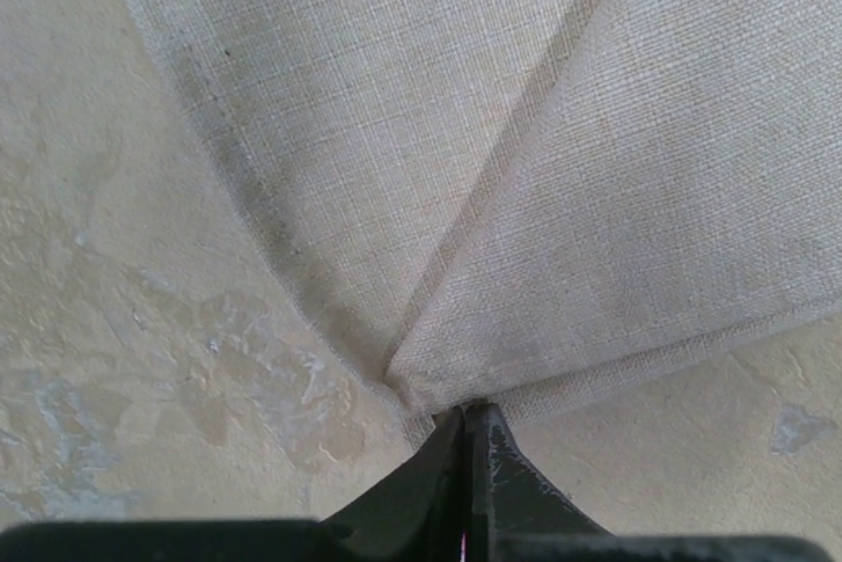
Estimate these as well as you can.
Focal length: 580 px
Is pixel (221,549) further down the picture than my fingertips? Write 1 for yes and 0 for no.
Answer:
1
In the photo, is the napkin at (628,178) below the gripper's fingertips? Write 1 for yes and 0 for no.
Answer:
0
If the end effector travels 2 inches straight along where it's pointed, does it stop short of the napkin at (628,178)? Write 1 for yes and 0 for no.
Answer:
0
